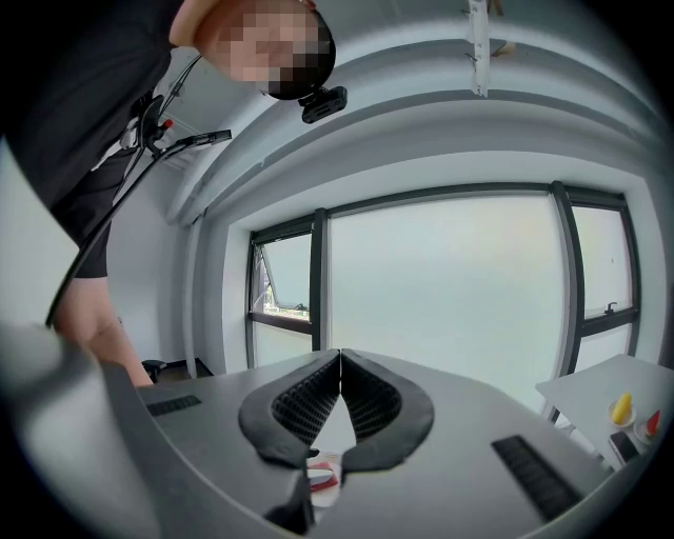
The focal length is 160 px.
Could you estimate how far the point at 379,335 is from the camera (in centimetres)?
95.3

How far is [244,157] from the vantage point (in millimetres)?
774

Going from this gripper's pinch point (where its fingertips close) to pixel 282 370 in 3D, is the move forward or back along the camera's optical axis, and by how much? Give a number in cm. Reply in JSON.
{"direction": "back", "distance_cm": 3.3}

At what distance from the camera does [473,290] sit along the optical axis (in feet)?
2.408

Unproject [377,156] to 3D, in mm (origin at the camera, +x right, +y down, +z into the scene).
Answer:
(186, -565, 693)

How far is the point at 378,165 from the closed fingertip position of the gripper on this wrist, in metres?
0.826

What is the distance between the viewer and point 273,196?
1.037m

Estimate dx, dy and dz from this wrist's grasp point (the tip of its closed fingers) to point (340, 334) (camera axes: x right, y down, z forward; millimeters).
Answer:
(9, 410, 968)

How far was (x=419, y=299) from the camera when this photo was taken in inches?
34.15

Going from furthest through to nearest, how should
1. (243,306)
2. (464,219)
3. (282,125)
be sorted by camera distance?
(243,306), (464,219), (282,125)

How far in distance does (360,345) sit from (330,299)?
0.382 metres

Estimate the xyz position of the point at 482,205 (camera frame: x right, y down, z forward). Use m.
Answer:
(0.850, -0.376, 0.727)

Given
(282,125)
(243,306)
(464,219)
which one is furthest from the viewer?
(243,306)

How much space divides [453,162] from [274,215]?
1.249m

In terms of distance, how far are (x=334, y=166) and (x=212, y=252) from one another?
5.243 ft

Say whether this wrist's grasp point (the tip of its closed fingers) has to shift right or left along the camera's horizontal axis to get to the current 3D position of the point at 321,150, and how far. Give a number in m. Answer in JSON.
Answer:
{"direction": "left", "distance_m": 0.108}

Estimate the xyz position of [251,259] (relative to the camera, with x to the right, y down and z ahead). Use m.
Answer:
(-0.923, -0.095, 1.521)

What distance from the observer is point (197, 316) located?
152.7 centimetres

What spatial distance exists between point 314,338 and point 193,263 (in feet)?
5.360

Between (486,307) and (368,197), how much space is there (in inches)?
38.37

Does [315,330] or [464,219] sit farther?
[315,330]

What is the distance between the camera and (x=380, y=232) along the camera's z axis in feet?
3.316

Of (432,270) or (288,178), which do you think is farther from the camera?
(288,178)

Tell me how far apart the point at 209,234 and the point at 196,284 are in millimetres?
639

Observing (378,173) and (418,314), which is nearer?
(378,173)

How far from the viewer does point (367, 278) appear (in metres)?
1.026

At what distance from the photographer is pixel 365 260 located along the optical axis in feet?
3.410
